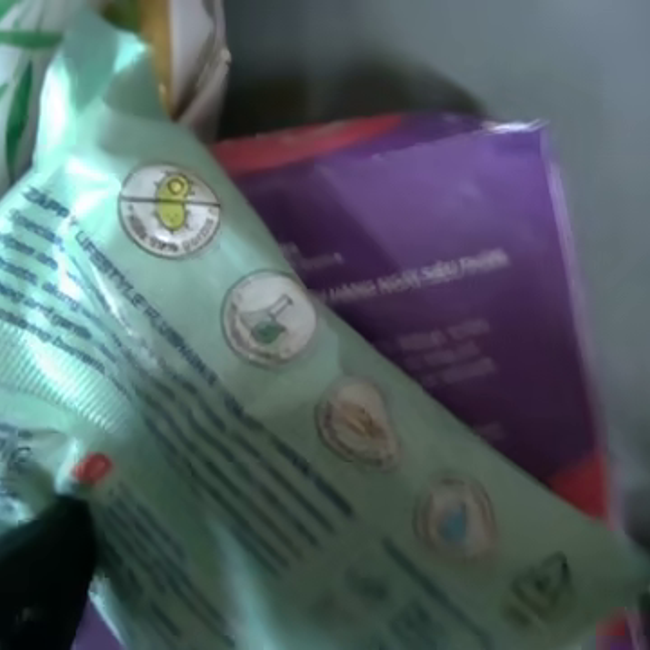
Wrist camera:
The image puts the pale green pouch at <239, 398> at a depth of 8 centimeters.
The horizontal and vertical correction to target the pale green pouch at <239, 398> is 2 centimeters to the left and 3 centimeters up.
Along the gripper's own axes, the purple box at <473, 253> is offset from the fingertips by 2 centimeters to the right, 4 centimeters up and 2 centimeters forward.
